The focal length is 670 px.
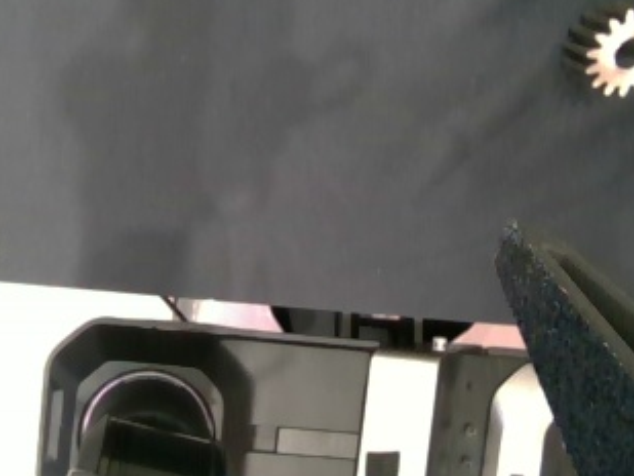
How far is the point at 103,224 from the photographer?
0.373 m

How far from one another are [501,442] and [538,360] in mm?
446

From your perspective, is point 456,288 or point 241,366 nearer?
point 456,288

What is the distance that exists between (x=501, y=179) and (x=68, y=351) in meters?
0.293

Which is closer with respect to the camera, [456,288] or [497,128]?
[497,128]

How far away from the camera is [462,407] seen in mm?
535

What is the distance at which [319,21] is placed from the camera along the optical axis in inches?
13.61

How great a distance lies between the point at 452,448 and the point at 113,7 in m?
0.406

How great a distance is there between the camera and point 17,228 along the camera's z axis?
1.193 feet

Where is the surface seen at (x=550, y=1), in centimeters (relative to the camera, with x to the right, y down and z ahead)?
(11.4, -11.9, 36.3)

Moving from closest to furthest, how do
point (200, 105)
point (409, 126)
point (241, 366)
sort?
point (200, 105)
point (409, 126)
point (241, 366)

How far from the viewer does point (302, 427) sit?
480mm

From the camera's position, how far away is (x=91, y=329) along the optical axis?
1.424ft

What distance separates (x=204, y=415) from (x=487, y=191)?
223 mm

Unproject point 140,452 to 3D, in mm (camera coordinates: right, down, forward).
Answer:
(-87, 107, 319)

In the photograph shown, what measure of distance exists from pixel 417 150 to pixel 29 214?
8.75 inches

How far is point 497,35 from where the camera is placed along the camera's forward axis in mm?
366

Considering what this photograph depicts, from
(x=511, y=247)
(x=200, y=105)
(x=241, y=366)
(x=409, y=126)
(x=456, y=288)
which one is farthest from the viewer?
(x=241, y=366)

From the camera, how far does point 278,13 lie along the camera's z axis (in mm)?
340

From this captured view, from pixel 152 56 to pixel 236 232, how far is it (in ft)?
0.368

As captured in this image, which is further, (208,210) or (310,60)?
(208,210)

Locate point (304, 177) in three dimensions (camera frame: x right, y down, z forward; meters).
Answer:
(-0.008, -0.034, 0.382)

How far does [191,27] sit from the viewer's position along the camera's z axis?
13.19 inches
